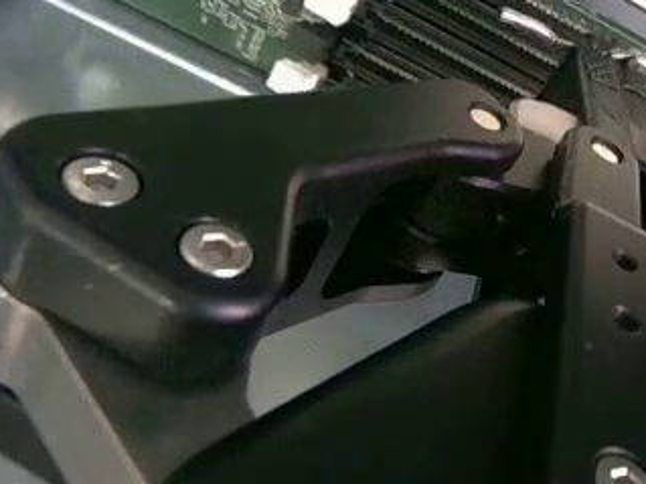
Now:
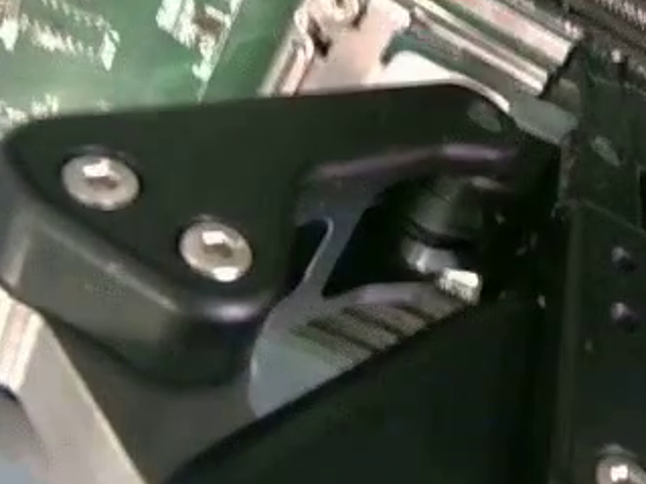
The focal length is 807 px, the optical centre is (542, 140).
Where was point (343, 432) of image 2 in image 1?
on the gripper
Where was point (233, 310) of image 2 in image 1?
on the gripper
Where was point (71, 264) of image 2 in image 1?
on the gripper
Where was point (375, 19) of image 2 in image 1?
out of view
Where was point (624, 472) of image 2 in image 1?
on the gripper
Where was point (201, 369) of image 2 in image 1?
on the gripper
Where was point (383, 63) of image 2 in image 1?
out of view
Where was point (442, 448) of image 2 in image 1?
on the gripper
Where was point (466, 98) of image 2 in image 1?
on the gripper
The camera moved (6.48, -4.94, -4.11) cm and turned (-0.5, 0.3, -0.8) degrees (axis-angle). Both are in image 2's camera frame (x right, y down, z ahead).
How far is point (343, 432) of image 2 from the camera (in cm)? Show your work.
Same point in image 1: it moves with the camera, so can't triangulate
Depth ≈ 6.4 cm
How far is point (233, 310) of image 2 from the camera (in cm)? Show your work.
Same point in image 1: it moves with the camera, so can't triangulate
Depth ≈ 6.6 cm
